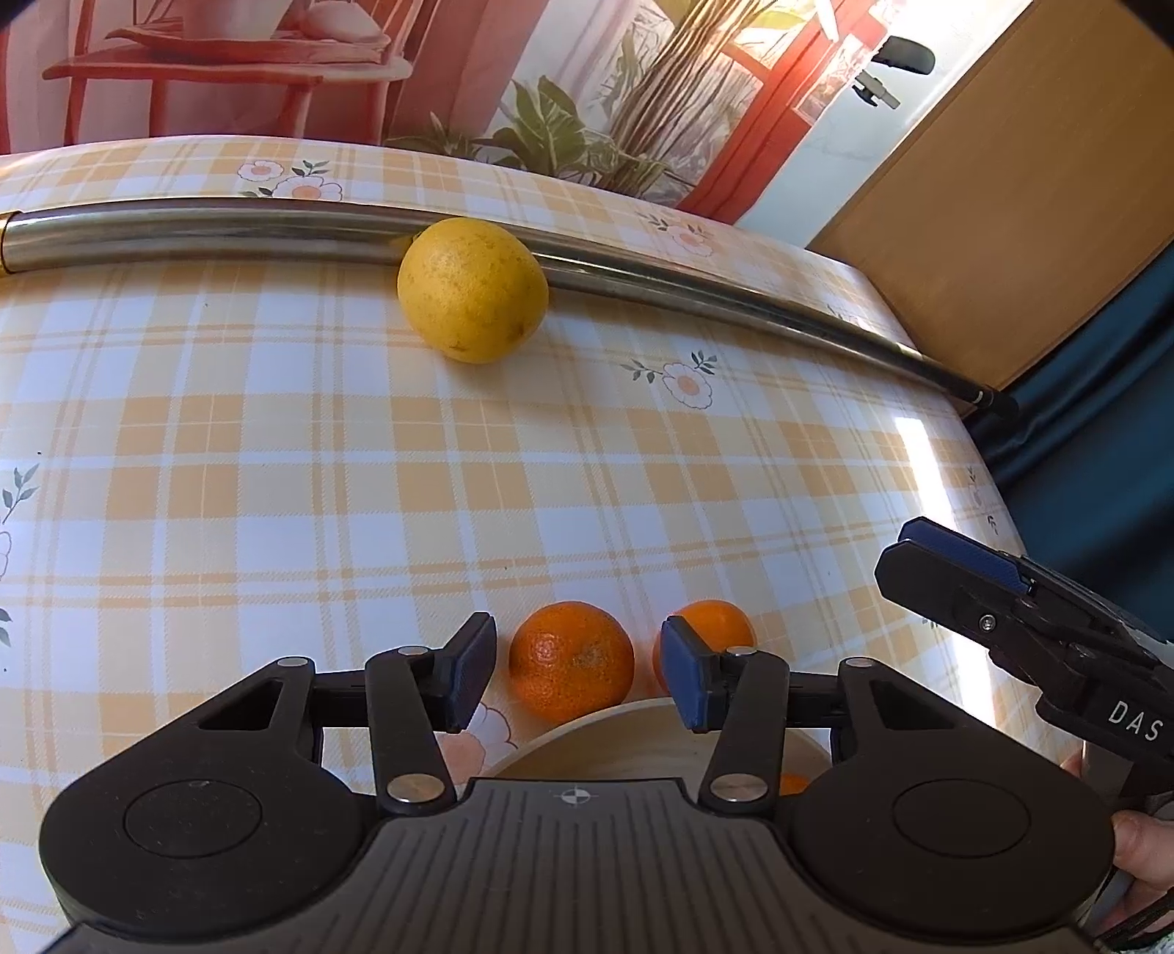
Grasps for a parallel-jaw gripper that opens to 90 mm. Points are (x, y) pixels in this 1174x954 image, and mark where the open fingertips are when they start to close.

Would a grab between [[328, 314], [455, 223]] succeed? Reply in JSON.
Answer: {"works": false, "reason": "slips"}

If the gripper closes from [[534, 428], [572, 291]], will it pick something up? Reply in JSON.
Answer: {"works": false, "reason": "slips"}

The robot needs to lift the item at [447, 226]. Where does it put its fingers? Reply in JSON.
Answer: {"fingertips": [[377, 257], [555, 372]]}

